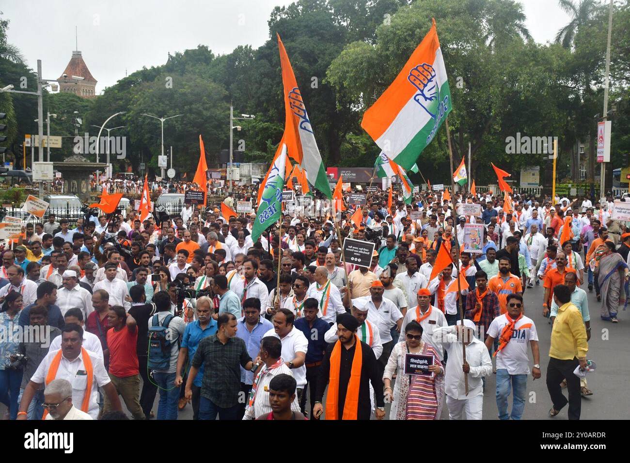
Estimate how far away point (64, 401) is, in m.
4.816
